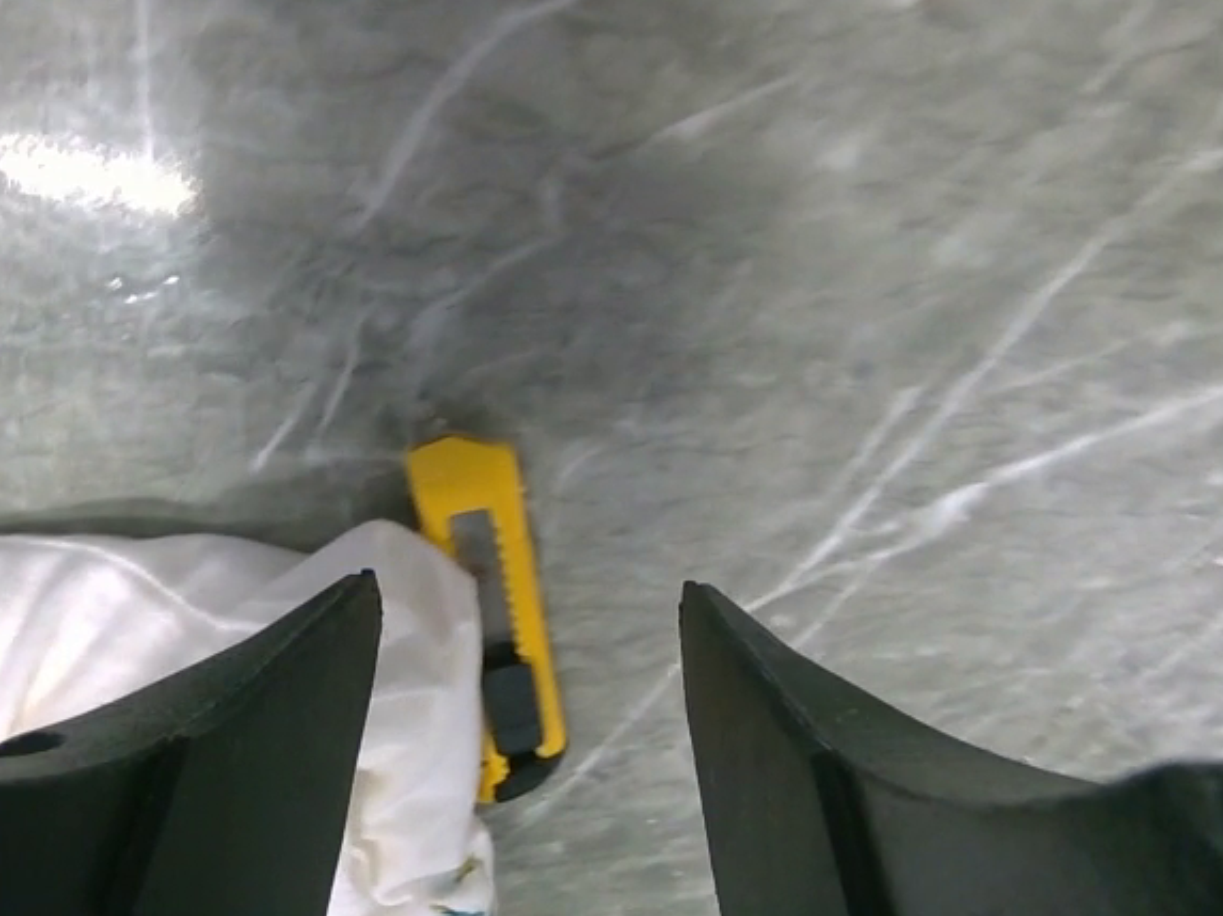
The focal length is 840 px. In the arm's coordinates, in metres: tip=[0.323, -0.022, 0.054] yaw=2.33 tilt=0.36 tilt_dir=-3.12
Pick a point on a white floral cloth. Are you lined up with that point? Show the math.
White floral cloth: at (120, 645)
Going straight down, the gripper lands at: (495, 487)
Offset right in the image ≈ -0.078 m
Offset up in the image ≈ -0.018 m
Image right, in the arm's axes = (cos(yaw), sin(yaw)) = (cos(2.33), sin(2.33)) = (-0.688, 0.725)
Image up, in the arm's axes = (-sin(yaw), cos(yaw)) = (-0.725, -0.688)
Move = offset right * image right + offset up * image up = -0.078 * (-0.688, 0.725) + (-0.018) * (-0.725, -0.688) = (0.067, -0.044) m
Target = tip + move = (0.323, -0.022) + (0.067, -0.044) = (0.390, -0.066) m
Distance to move = sqrt(0.067^2 + (-0.044)^2) = 0.080 m
Lined up (within 0.02 m)? 0.080 >= 0.02, so no
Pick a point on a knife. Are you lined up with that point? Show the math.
Knife: at (526, 718)
Going straight down, the gripper lands at: (495, 487)
Offset right in the image ≈ 0.005 m
Offset up in the image ≈ -0.073 m
Image right, in the arm's axes = (cos(yaw), sin(yaw)) = (cos(2.33), sin(2.33)) = (-0.688, 0.725)
Image up, in the arm's axes = (-sin(yaw), cos(yaw)) = (-0.725, -0.688)
Move = offset right * image right + offset up * image up = 0.005 * (-0.688, 0.725) + (-0.073) * (-0.725, -0.688) = (0.049, 0.054) m
Target = tip + move = (0.323, -0.022) + (0.049, 0.054) = (0.372, 0.032) m
Distance to move = sqrt(0.049^2 + 0.054^2) = 0.073 m
Lined up (within 0.02 m)? 0.073 >= 0.02, so no
